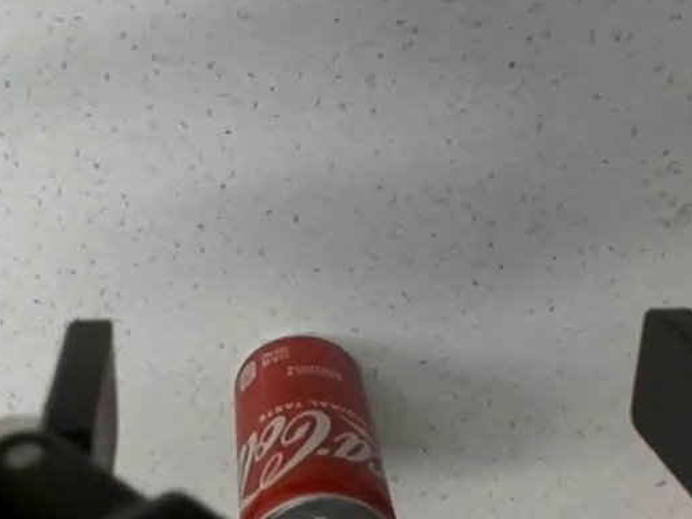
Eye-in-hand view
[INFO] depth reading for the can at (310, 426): 14.4 in
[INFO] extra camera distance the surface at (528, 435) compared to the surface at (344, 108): 3.4 in
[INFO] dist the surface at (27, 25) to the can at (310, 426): 7.2 in
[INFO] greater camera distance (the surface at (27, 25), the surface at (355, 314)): the surface at (355, 314)
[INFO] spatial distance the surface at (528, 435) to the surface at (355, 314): 4.2 in
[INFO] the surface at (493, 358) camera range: 17.5 in
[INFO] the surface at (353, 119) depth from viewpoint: 15.1 in
